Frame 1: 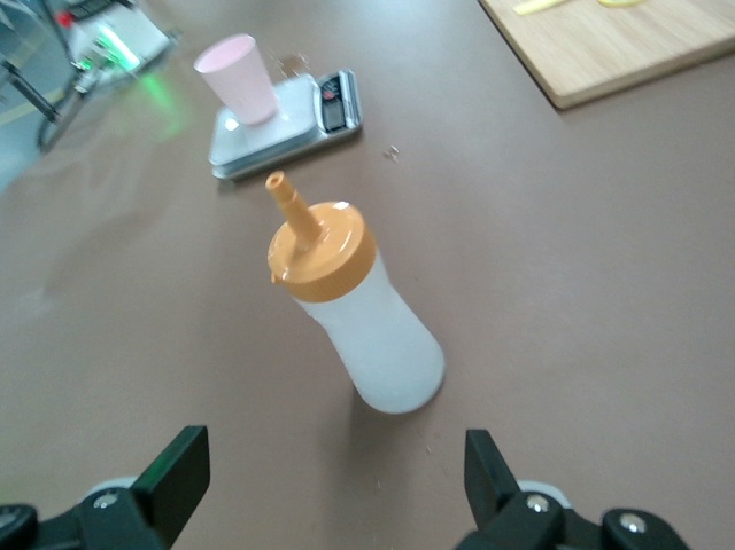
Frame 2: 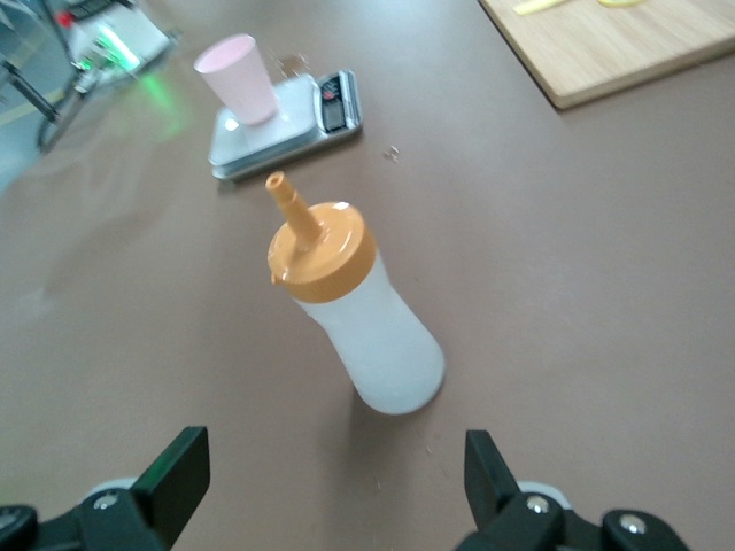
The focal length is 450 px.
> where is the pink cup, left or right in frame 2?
left
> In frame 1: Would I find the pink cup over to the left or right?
left
